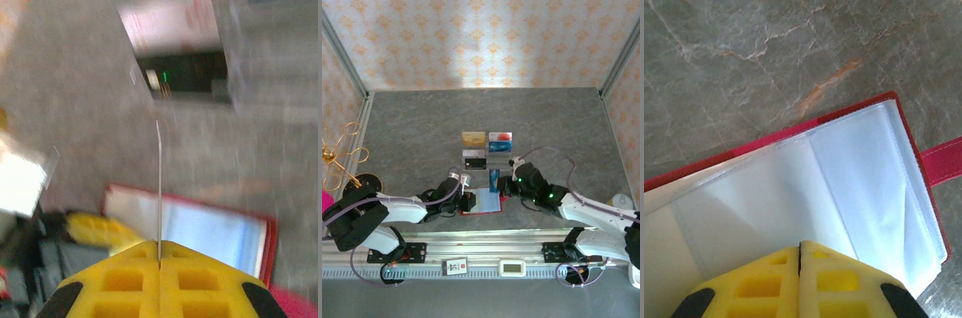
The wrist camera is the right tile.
I'm trying to aim at the card holder located at (870, 178) — tell me the sideways and up/down shift. I need it in centimeters. right: 3.1 centimeters, up: 1.0 centimeters
Going 6.5 centimeters along the direction the fingers point: short of the card holder located at (870, 178) still? Yes or no? no
